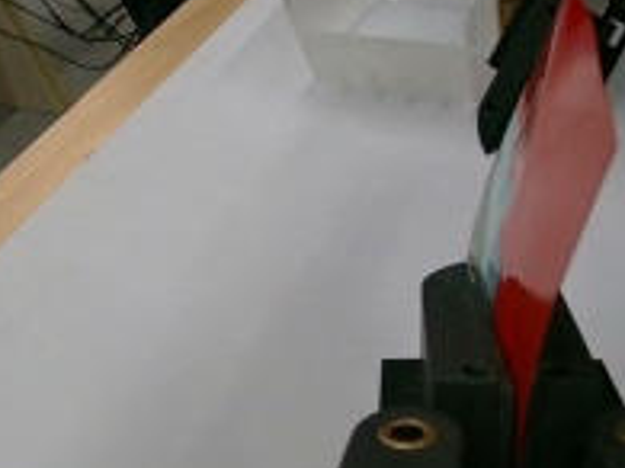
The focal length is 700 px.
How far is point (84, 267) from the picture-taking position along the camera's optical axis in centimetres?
44.1

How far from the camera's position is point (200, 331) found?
382 mm

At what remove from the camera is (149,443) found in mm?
341

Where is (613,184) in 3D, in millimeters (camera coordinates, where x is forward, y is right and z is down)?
(382, 172, -29)

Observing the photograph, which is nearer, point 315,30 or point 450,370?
point 450,370

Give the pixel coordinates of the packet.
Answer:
[552, 187]

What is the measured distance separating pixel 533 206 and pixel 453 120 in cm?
38.9

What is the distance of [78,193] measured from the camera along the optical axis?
0.493 m

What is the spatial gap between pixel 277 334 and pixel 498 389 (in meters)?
0.295

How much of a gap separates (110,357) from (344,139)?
200 millimetres

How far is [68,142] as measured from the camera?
1.886 ft

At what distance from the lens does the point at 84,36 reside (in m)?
1.826

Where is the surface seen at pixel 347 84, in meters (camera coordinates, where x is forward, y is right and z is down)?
(0.506, 0.027, -0.106)

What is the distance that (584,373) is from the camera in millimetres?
78

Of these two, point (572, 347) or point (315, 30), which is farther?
point (315, 30)

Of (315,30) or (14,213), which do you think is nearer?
(315,30)

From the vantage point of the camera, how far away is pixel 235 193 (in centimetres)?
45.6

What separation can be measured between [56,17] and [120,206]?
150.8 centimetres
